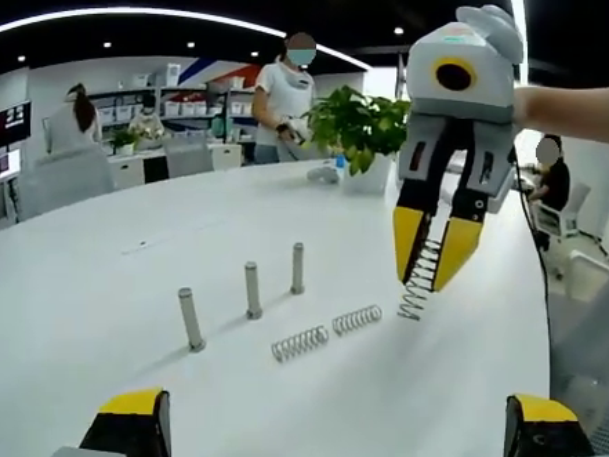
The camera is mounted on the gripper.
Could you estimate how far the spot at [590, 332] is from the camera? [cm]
17.4
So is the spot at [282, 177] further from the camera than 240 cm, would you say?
nope
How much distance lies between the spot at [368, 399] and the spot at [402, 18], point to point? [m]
5.086
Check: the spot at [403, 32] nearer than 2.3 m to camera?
nope
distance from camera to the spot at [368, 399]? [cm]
18.6
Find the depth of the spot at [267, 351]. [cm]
23.8
